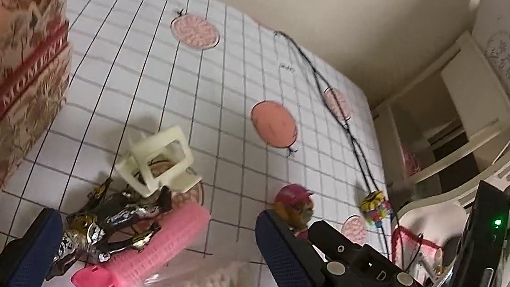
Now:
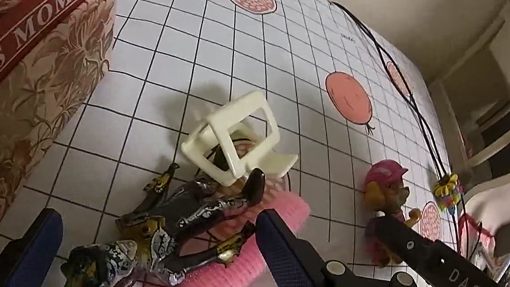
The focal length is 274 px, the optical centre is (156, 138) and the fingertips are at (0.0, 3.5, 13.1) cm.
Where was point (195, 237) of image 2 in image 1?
[119, 230]
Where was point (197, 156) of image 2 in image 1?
[126, 174]
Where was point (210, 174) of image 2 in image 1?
[134, 187]
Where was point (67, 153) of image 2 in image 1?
[33, 168]
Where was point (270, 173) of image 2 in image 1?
[177, 189]
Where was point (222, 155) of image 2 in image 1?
[140, 175]
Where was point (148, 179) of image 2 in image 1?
[90, 188]
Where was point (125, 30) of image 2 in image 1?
[81, 69]
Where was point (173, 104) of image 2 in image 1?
[113, 132]
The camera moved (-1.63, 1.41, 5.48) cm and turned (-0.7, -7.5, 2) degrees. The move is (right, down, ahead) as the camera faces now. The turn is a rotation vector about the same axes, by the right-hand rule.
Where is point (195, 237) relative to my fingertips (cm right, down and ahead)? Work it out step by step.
Same point in image 1: (119, 230)
Lens distortion: too large to triangulate
Estimated depth ≈ 11.3 cm
Right of the camera ≈ 1.7 cm
Down from the camera ≈ 4.3 cm
From the fingertips = (right, down, depth) − fingertips = (1.7, 4.3, 11.3) − (0.0, 3.5, 13.1) = (1.7, 0.8, -1.8) cm
Between the fingers? yes
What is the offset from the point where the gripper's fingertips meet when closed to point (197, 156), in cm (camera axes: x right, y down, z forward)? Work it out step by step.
Same point in image 1: (126, 174)
Lens distortion: small
With the camera's turn undone = (126, 174) rotated by (0.7, 7.5, -2) degrees = (163, 171)
Parallax in x = 163 − 197 = -34 px
Pixels from centre = 163 − 156 = 7 px
Depth = (focal length × move right − pixels from centre × move ahead) / parallax = (274 × (-1.63) − 7 × 5.48) / (-34) = (-446.62 − 38.36) / (-34) = -484.98 / (-34) = 14.3 cm
Right of the camera = (x − centre x) × depth / focal length = (197 − 156) × 14.3 / 274 = 2.1 cm
Down from the camera = (y − centre y) × depth / focal length = (156 − 138) × 14.3 / 274 = 0.9 cm
From the fingertips = (right, down, depth) − fingertips = (2.1, 0.9, 14.3) − (0.0, 3.5, 13.1) = (2.1, -2.6, 1.2) cm
Between the fingers? no
